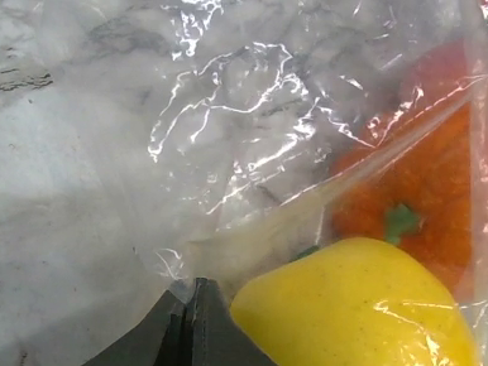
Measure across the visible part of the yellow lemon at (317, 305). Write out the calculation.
Real size ≈ 6.6 cm
Edge pixels: (234, 300), (461, 315)
Size in pixels = sqrt((461 - 234)^2 + (315 - 300)^2) = 227 px
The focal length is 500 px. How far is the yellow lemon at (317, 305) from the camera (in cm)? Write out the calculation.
Distance = focal length * real size / size in pixels = 500 * 6.6 / 227 = 14.5 cm
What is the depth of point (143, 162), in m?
0.17
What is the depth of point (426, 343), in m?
0.13
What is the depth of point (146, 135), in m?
0.17
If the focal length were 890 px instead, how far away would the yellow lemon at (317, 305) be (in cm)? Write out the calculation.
Distance = focal length * real size / size in pixels = 890 * 6.6 / 227 = 25.9 cm
